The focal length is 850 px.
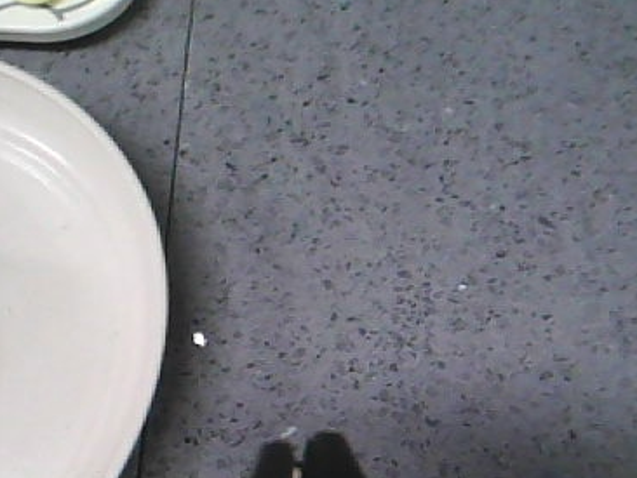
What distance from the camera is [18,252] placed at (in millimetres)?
276

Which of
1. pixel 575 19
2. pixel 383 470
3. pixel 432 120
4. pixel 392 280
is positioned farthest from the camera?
pixel 575 19

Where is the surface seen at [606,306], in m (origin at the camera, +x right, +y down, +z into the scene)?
(0.090, 0.021, 0.270)

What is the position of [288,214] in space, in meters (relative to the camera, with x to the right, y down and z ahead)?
(-0.010, -0.008, 0.285)

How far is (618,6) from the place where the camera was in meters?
0.33

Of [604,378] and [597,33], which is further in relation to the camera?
[597,33]

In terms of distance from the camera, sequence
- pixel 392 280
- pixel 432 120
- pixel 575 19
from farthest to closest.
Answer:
pixel 575 19 > pixel 432 120 > pixel 392 280

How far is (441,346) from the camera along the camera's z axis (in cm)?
26.4

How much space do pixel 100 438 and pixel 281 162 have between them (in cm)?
11.0

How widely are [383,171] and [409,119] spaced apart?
0.078 feet

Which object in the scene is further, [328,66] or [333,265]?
[328,66]

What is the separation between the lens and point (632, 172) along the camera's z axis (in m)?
0.29

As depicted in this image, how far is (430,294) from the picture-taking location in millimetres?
272

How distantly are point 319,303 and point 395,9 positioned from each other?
123 mm

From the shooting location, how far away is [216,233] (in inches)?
11.10

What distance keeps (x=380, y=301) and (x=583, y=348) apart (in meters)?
0.06

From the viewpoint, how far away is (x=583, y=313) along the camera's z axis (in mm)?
269

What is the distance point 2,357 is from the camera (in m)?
0.26

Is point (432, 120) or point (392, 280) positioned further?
point (432, 120)

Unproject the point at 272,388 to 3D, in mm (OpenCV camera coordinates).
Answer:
(-14, 45, 258)

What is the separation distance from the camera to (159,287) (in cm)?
24.5

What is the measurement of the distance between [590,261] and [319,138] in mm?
99

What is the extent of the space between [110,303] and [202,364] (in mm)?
34
